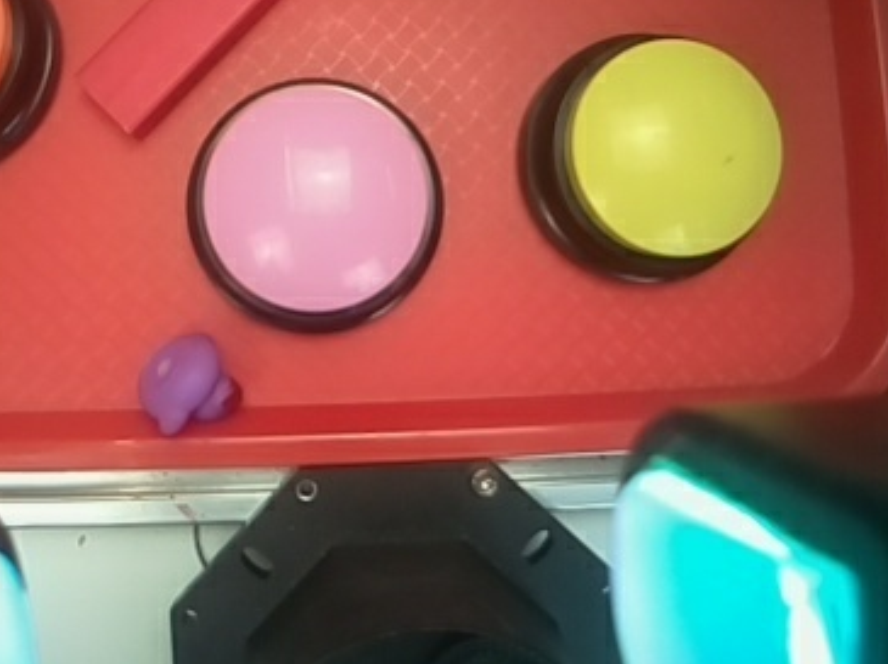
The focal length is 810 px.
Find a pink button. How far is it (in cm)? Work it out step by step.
Position in the image: (319, 200)
Endpoints: (315, 81), (315, 332)
Apparent span = 332 - 81 = 251 px
Physical span ≈ 8.1 cm
Depth = focal length × physical span / apparent span = 810 × 8.1 / 251 = 26.1 cm
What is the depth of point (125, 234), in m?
0.284
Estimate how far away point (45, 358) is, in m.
0.281
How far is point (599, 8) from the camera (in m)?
0.294
